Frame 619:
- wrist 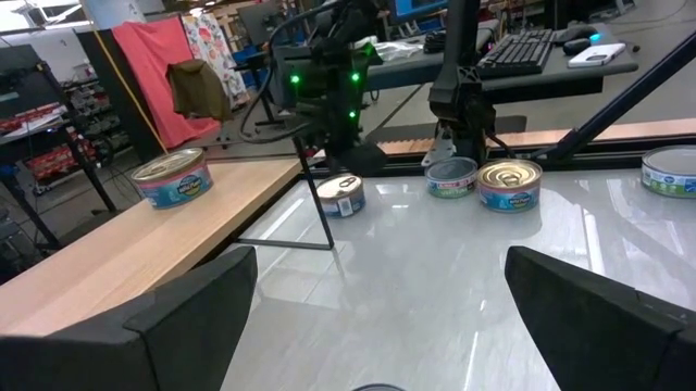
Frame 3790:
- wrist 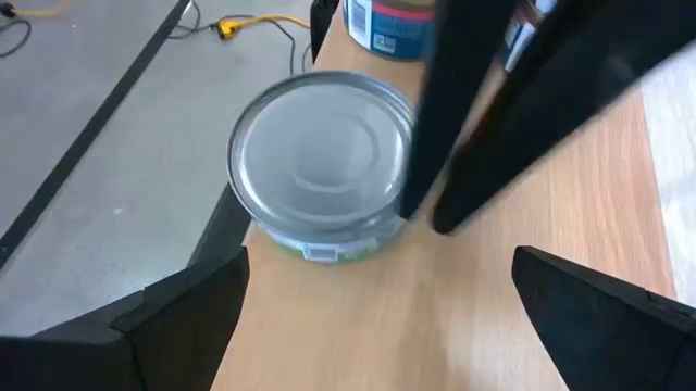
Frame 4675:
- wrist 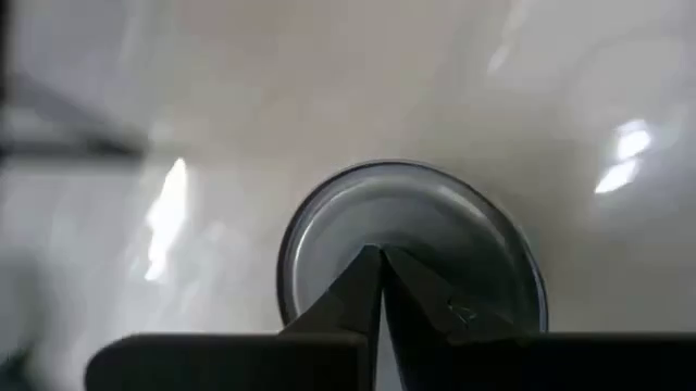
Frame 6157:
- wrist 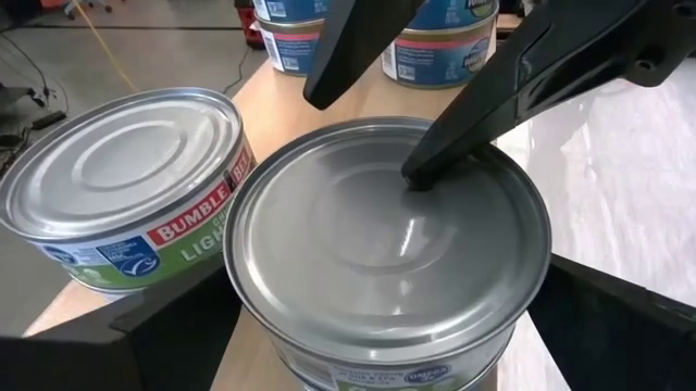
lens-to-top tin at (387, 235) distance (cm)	9.7
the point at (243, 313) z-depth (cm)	15.0
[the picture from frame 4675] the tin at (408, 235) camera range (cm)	12.2
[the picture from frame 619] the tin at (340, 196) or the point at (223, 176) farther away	tin at (340, 196)
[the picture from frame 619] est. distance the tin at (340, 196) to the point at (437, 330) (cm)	28.5
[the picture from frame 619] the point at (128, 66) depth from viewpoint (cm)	432.5
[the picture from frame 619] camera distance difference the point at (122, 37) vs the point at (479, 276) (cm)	391.1
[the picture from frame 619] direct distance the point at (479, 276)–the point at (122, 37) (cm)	534.3
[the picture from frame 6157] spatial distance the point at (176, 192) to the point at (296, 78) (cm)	19.6
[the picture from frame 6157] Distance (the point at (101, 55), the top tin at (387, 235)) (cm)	368.8
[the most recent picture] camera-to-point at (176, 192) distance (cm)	11.8
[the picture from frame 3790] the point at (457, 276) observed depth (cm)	15.7
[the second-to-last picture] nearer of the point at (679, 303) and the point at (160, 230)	point at (679, 303)
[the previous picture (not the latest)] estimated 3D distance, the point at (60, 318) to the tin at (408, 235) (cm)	28.4
